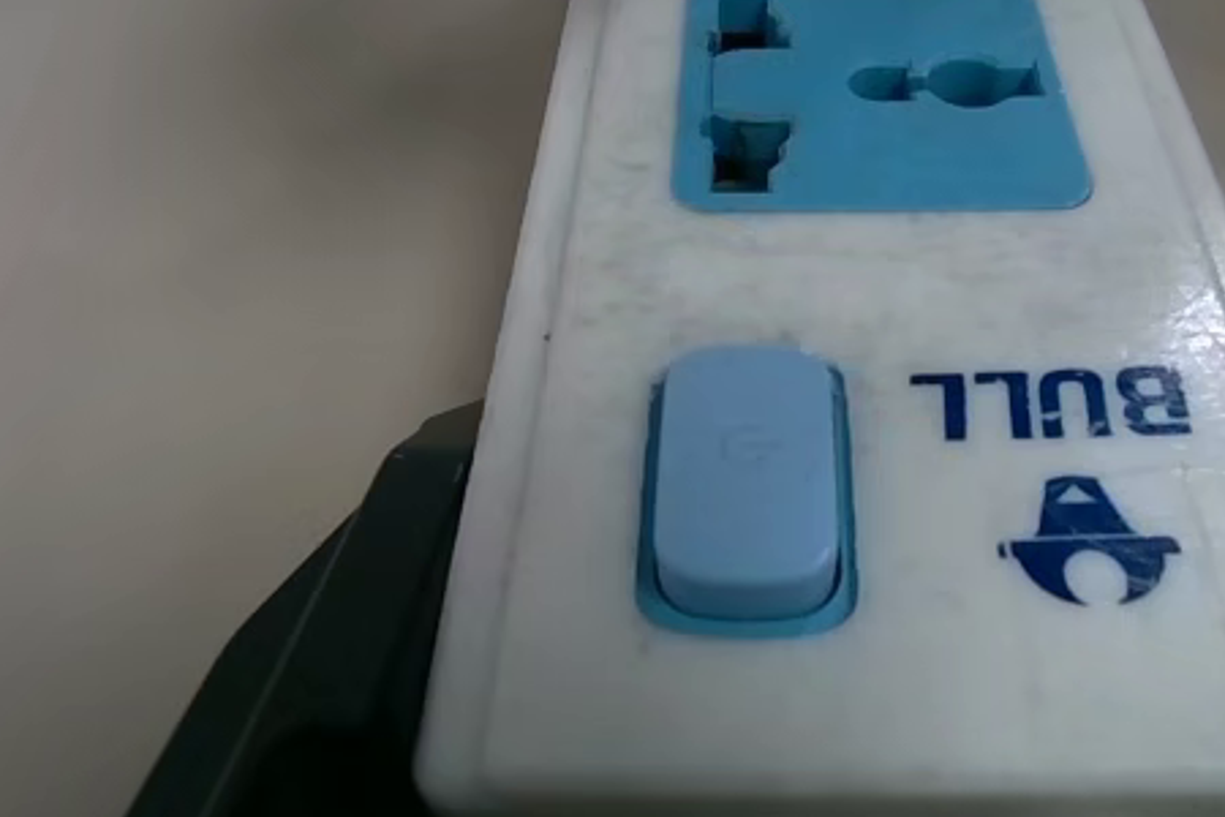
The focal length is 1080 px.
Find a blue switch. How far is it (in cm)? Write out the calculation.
Position in the image: (747, 488)
Edge pixels: (747, 347), (747, 635)
Apparent span = 635 - 347 = 288 px
Physical span ≈ 1.8 cm
Depth = focal length · physical span / apparent span = 1080 · 1.8 / 288 = 6.8 cm
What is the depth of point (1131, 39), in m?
0.094
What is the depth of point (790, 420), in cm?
6.4
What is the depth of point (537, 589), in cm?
6.2
